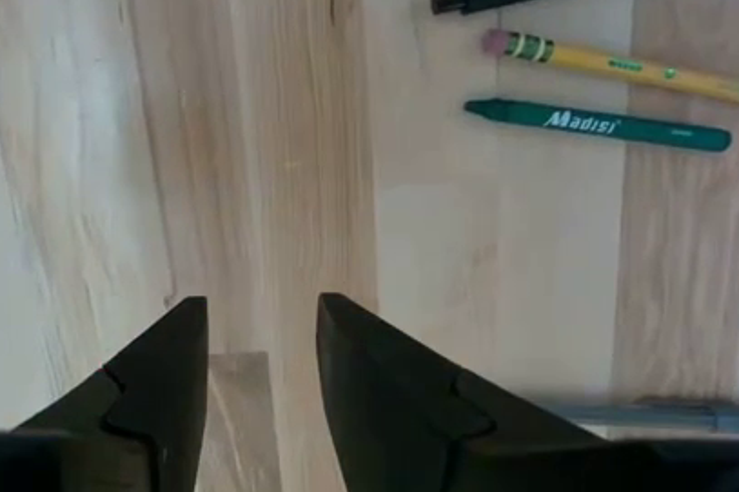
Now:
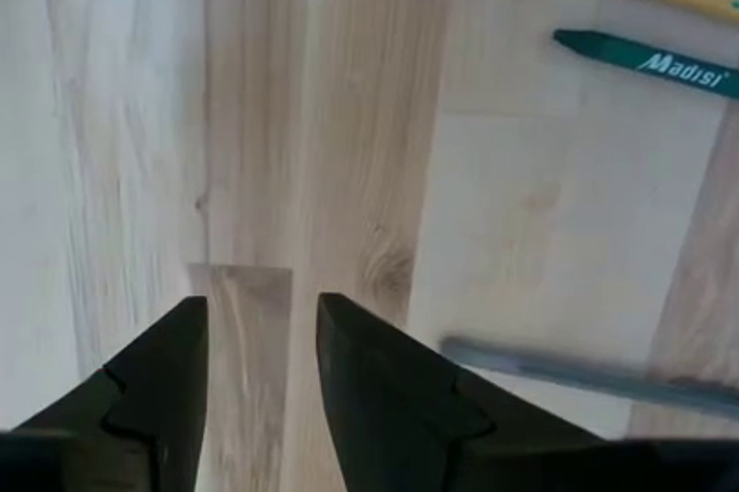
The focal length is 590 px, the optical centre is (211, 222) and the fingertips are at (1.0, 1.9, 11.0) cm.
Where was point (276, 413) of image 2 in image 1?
[274, 491]
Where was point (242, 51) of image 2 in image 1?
[186, 155]
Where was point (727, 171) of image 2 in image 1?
[640, 203]
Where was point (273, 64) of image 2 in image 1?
[216, 162]
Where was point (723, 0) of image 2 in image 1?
[601, 61]
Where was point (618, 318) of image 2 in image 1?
[573, 349]
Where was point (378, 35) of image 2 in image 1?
[309, 126]
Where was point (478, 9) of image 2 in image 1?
[394, 93]
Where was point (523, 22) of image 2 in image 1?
[436, 98]
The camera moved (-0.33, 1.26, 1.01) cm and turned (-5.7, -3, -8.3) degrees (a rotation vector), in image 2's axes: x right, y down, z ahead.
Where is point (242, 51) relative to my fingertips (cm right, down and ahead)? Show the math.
Same point in image 1: (186, 155)
Lens distortion: small
Without the rotation = (186, 155) rotated by (5.7, 3, 8.3) degrees = (231, 94)
Shift in y = 94 - 51 = 43 px
Pixels from centre = 94 - 222 = -128 px
Depth = (focal length * move down - pixels from centre * move ahead) / shift = (590 * 1.26 - (-128) * 1.01) / 43 = (743.4 - (-129.28)) / 43 = 872.68 / 43 = 20.3 cm
Right of the camera = (x - centre x) * depth / focal length = (242 - 211) * 20.3 / 590 = 1.1 cm
Down from the camera = (y - centre y) * depth / focal length = (51 - 222) * 20.3 / 590 = -5.9 cm
Offset = (right, down, depth) - fingertips = (1.1, -5.9, 20.3) - (1.0, 1.9, 11.0) = (0.1, -7.8, 9.3) cm
Between the fingers? no
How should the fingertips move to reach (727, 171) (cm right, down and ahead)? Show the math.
Same point in image 1: (640, 203)
Lens distortion: small
Without the rotation = (640, 203) rotated by (5.7, 3, 8.3) degrees = (693, 210)
Shift in y = 210 - 171 = 39 px
Pixels from centre = 210 - 222 = -12 px
Depth = (focal length * move down - pixels from centre * move ahead) / shift = (590 * 1.26 - (-12) * 1.01) / 39 = (743.4 - (-12.12)) / 39 = 755.52 / 39 = 19.4 cm
Right of the camera ≈ 17.2 cm
Down from the camera ≈ -1.7 cm
Offset = (right, down, depth) - fingertips = (17.2, -1.7, 19.4) - (1.0, 1.9, 11.0) = (16.2, -3.6, 8.4) cm
Between the fingers? no
